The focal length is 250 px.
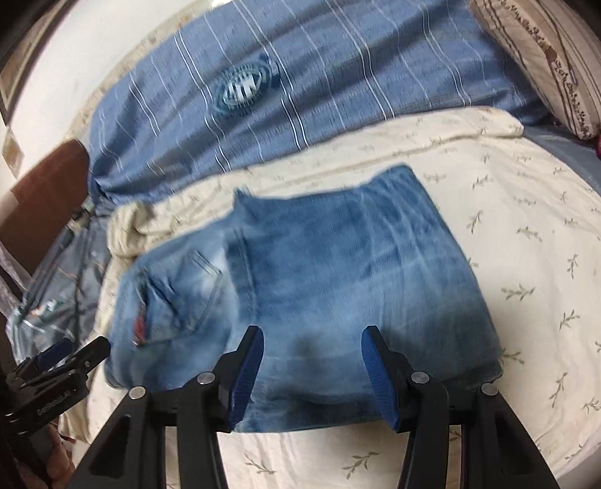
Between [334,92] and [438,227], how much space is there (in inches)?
13.66

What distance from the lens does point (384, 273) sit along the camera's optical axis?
154 millimetres

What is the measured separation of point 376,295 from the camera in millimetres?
151

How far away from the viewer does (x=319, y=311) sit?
0.556 feet

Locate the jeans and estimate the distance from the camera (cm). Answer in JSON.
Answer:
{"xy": [338, 279], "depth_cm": 17.6}

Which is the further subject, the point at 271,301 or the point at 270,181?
the point at 270,181

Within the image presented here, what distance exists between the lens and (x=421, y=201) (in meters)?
0.17

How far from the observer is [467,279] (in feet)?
0.40

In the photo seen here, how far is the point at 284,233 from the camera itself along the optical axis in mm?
223

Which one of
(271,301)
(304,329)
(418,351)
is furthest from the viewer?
(271,301)

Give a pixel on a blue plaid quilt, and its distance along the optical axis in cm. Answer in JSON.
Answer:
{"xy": [306, 80], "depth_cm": 37.1}

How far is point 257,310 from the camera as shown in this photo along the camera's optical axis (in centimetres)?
18.7

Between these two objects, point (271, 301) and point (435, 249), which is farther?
point (271, 301)

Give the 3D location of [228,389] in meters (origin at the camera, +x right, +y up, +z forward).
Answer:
(-0.025, -0.048, 0.069)

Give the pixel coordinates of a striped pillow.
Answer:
(551,52)

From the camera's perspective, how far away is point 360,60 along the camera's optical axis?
33.1 cm

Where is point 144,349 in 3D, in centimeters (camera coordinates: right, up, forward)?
(-15.7, -10.0, 19.0)

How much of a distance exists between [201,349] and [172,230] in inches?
13.18

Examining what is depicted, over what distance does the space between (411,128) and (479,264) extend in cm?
25.6

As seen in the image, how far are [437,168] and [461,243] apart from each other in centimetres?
11.3
